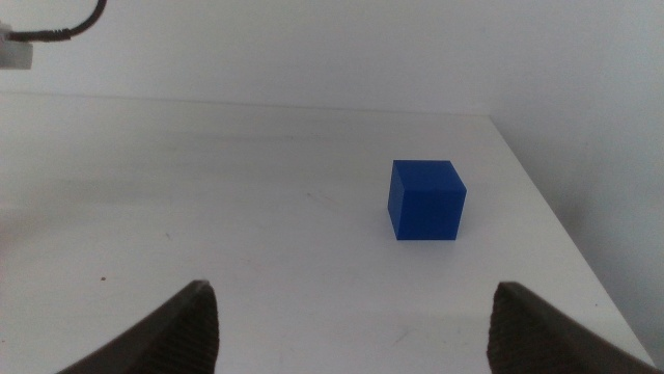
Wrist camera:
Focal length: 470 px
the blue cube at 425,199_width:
0.065 m.
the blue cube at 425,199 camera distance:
0.382 m.
